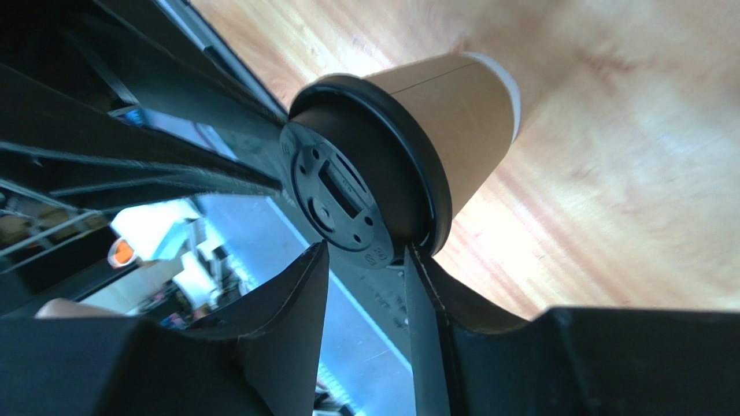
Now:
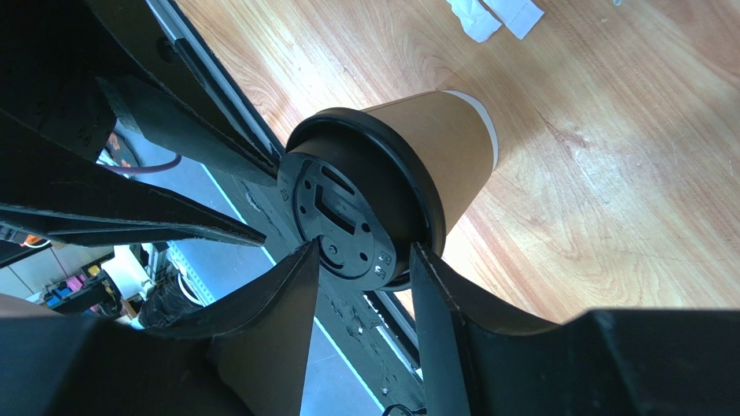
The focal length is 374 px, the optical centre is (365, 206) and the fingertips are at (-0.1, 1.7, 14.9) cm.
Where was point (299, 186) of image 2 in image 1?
[301, 151]
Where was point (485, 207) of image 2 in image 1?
[519, 165]
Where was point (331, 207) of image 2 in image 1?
[335, 181]
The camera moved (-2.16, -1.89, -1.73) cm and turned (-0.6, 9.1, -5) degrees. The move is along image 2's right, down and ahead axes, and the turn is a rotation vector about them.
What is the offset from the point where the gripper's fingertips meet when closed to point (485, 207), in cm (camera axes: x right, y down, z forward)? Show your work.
In image 1: (519, 165)
Lens distortion: small
With the camera's turn undone = (519, 165) rotated by (0.6, -9.1, 5) degrees = (456, 174)
Shift in y = 174 - 207 = -33 px
Pixels from centre = 174 - 206 = -32 px
Depth = (focal length * move down - pixels from centre * move ahead) / shift = (374 * (-1.89) - (-32) * (-1.73)) / (-33) = (-706.86 - 55.36) / (-33) = -762.22 / (-33) = 23.1 cm
Right of the camera = (x - centre x) * depth / focal length = (485 - 365) * 23.1 / 374 = 7.4 cm
Down from the camera = (y - centre y) * depth / focal length = (207 - 206) * 23.1 / 374 = 0.1 cm
Offset = (right, down, depth) - fingertips = (7.4, 0.1, 23.1) - (-0.1, 1.7, 14.9) = (7.5, -1.6, 8.2) cm
If I closed now, would that point be between the fingertips? no
